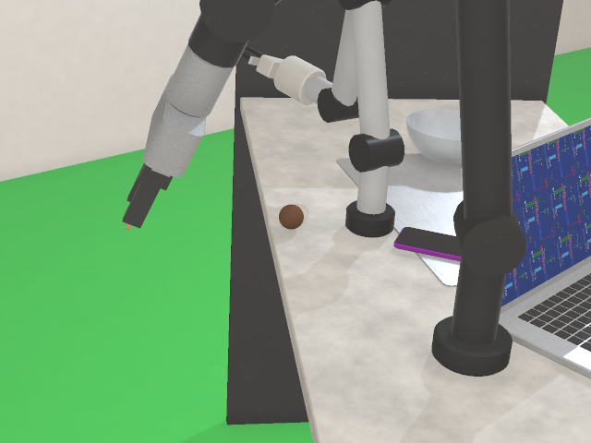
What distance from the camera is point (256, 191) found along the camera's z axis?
2261mm

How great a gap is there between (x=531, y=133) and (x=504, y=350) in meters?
0.922

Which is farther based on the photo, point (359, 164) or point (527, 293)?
point (359, 164)

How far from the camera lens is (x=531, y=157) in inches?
54.41

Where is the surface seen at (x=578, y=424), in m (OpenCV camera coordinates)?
(0.329, 0.235, 1.146)

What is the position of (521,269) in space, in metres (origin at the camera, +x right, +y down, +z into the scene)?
(0.314, 0.066, 1.372)

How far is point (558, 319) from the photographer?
1.336m

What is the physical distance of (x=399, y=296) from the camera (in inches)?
54.93

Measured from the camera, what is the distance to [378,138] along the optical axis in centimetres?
150.9

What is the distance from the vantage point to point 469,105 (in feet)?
3.609

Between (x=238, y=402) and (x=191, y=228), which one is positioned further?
(x=191, y=228)

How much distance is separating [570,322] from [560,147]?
0.868 feet

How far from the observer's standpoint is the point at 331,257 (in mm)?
1495

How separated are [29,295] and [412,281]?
192.0 cm

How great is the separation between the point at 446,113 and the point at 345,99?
1.112 feet

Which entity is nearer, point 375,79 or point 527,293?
point 527,293

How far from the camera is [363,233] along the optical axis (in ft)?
5.108
